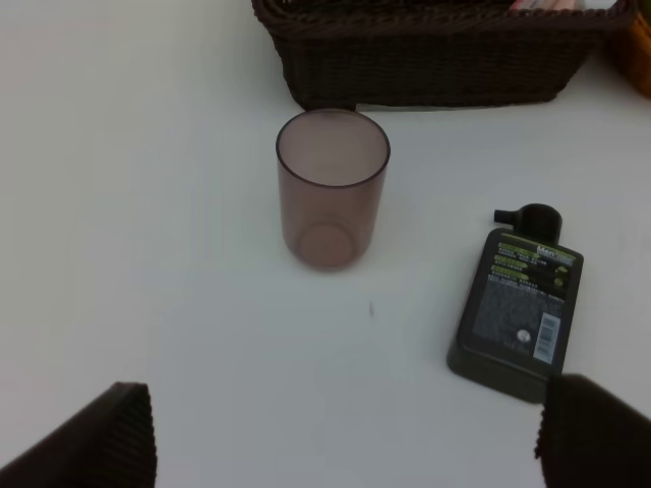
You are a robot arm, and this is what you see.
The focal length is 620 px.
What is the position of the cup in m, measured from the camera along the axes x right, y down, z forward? 0.001, -0.065, 0.414
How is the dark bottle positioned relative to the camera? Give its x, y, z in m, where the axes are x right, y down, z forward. 0.107, 0.058, 0.371
